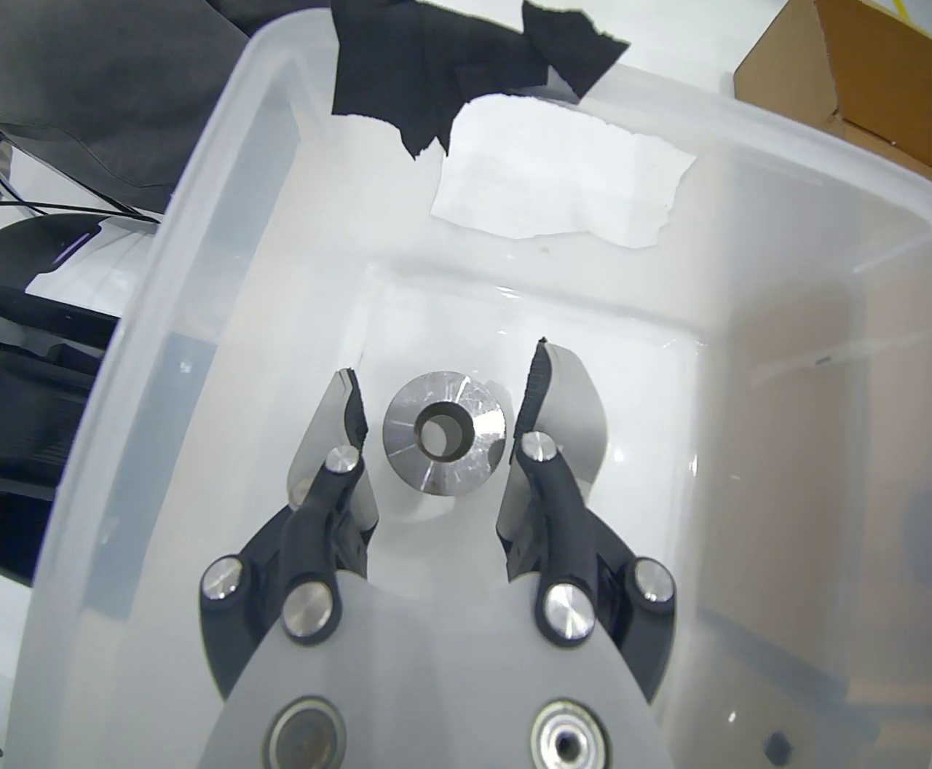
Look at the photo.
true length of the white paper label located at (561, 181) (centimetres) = 7.0
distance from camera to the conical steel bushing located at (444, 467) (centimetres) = 10.5
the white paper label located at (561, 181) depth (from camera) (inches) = 4.1
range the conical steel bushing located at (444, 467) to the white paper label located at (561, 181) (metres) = 0.094
